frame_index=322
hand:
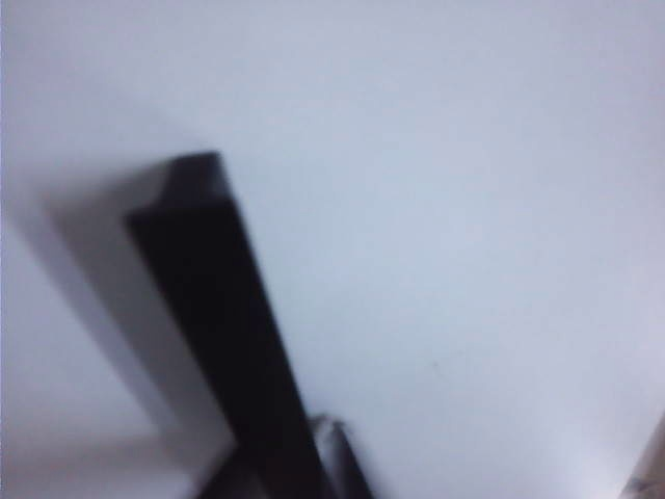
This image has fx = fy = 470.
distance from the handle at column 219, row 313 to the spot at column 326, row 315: 1.1 inches
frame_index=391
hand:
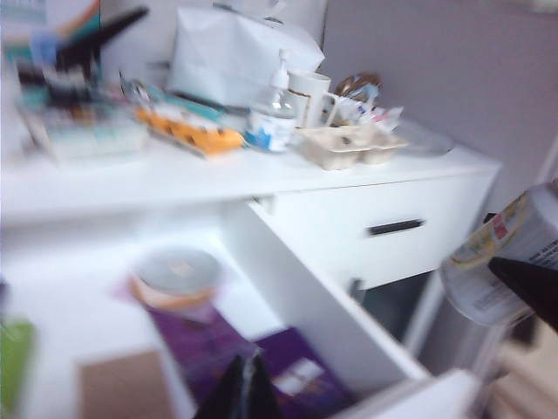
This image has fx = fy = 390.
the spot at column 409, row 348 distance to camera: 45.1 inches
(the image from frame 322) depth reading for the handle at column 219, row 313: 2.6 inches
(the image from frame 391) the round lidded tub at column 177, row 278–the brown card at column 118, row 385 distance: 8.0 inches
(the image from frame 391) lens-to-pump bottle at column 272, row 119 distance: 25.3 inches
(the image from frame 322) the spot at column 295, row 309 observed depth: 3.4 inches
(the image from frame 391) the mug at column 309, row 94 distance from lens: 28.2 inches
